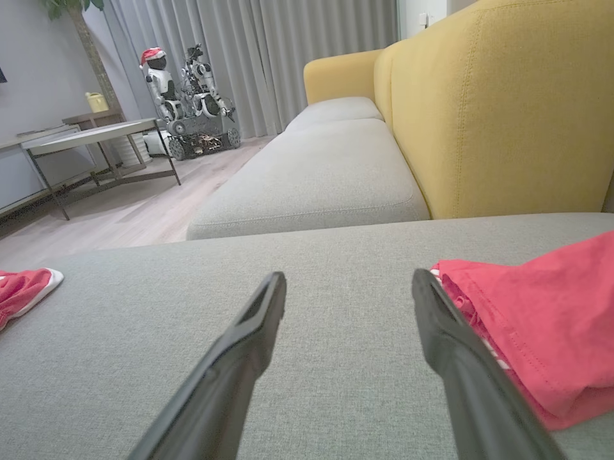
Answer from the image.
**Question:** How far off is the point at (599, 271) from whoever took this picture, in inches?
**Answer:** Around 8.6 in

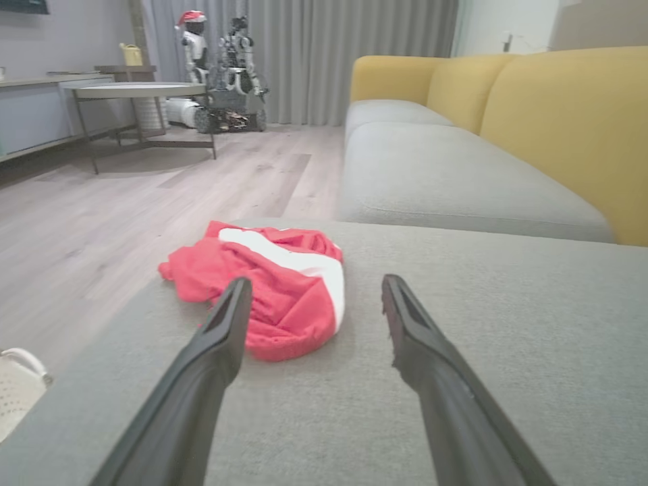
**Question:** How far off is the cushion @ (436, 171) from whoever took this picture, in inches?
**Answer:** Around 32.1 in

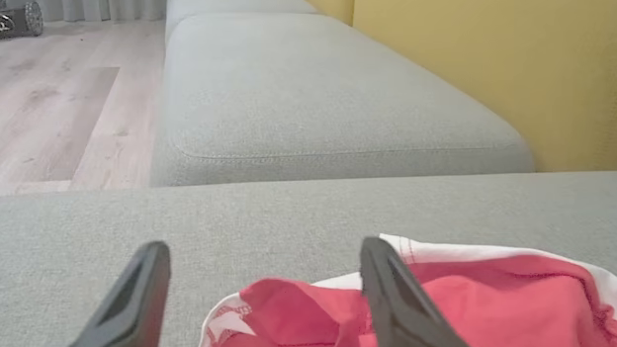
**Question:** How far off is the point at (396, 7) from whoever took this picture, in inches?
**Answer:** Around 52.6 in

